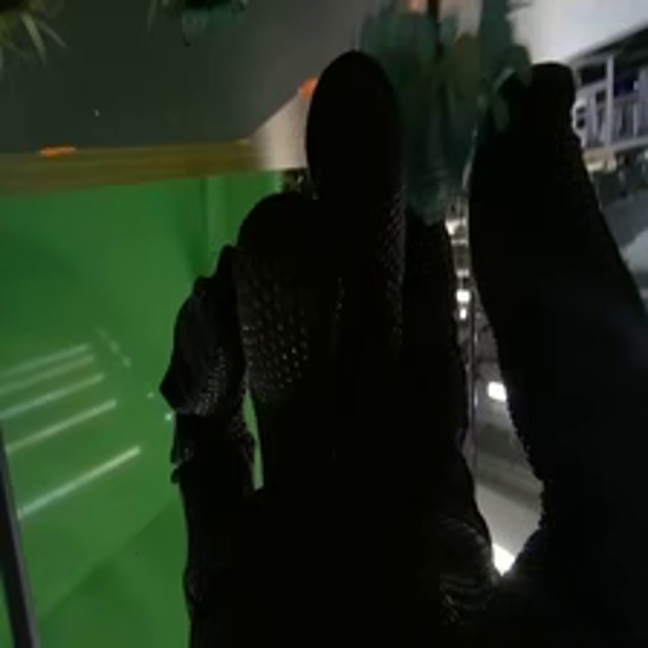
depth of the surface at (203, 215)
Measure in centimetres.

127.9

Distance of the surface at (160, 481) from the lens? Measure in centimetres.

119.1

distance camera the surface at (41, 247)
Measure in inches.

36.8

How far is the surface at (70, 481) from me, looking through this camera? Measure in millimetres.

996

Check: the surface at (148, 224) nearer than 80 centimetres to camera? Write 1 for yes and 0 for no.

0

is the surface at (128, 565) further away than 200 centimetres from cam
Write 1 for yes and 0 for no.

0

